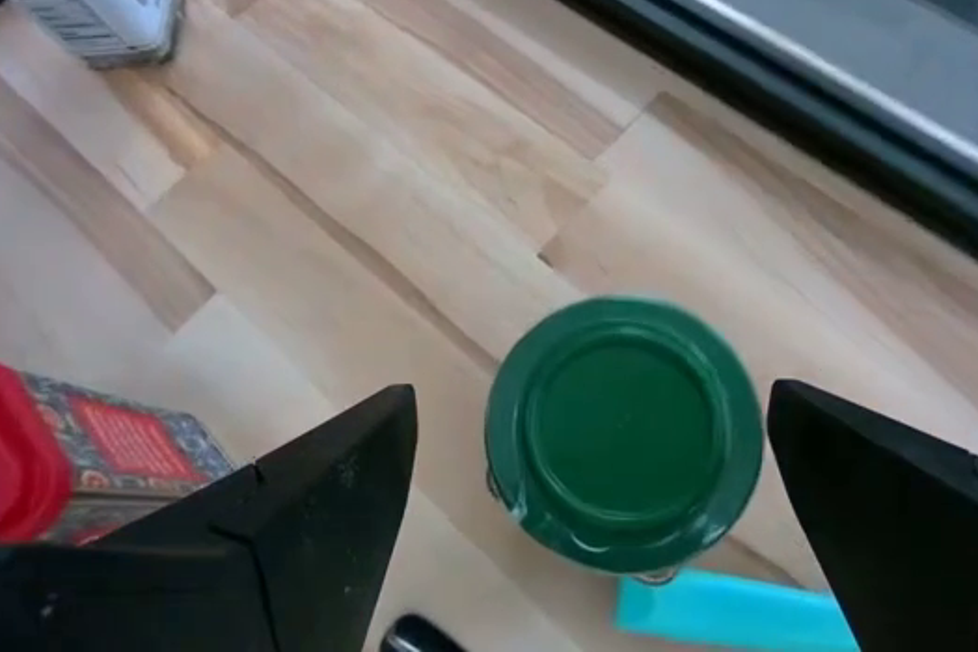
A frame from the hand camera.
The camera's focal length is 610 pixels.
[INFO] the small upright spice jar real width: 44 mm
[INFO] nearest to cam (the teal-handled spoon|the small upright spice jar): The small upright spice jar
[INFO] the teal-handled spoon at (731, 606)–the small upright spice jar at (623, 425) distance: 107 mm
